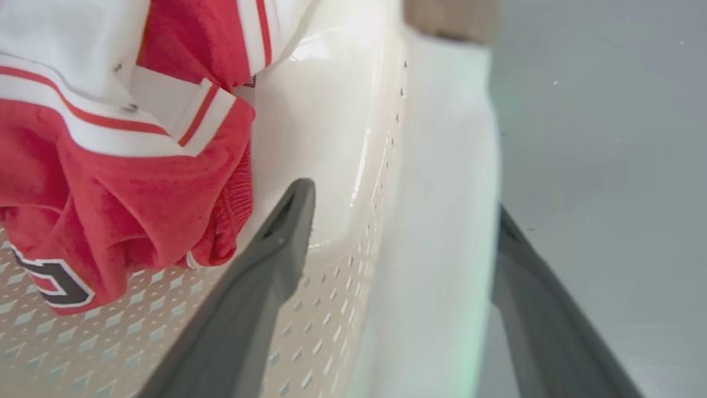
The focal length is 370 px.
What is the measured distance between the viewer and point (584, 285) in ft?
0.699

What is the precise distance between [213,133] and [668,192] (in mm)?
242

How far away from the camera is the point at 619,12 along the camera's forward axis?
0.544ft

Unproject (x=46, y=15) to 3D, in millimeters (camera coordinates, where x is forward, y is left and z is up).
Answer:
(158, 131, 78)

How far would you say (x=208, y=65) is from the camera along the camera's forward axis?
0.201 metres

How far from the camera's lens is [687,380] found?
0.661 feet

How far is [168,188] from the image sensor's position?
0.575 feet

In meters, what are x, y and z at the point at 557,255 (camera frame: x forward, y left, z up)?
(0.211, -0.118, -0.033)

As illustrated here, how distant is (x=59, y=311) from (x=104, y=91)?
11.5 centimetres

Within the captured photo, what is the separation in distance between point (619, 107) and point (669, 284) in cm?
10.5

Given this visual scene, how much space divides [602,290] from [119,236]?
0.255 meters

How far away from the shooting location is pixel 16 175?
166 mm

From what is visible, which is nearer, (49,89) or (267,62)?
(49,89)

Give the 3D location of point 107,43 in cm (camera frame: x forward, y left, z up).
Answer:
(16.0, 10.5, 6.6)

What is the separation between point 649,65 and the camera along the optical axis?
17.1 cm

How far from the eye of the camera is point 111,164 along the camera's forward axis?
15.9 centimetres

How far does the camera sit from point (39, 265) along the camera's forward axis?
0.582ft

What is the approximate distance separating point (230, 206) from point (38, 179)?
3.26 inches

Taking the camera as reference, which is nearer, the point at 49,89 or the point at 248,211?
the point at 49,89

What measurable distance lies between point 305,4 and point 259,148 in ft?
0.287
